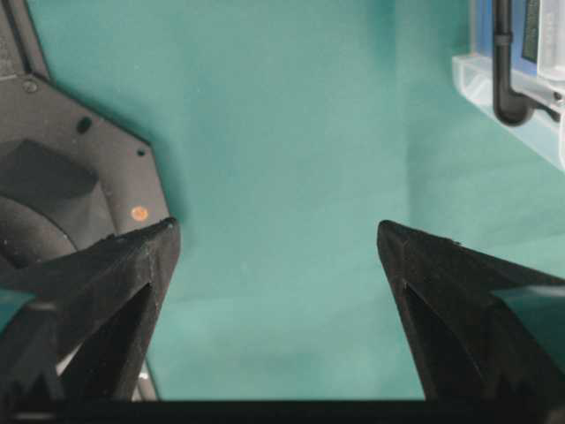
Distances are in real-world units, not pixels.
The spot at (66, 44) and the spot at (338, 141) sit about 19.4 centimeters from each other.
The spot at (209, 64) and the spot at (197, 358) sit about 25.0 centimeters from each other.
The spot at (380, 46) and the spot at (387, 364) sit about 27.9 centimeters from each other.
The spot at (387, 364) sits 50.2 centimeters from the camera.
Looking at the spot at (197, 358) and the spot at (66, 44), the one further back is the spot at (197, 358).
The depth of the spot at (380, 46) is 37.8 centimeters.
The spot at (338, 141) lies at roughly 40.5 centimeters from the camera.
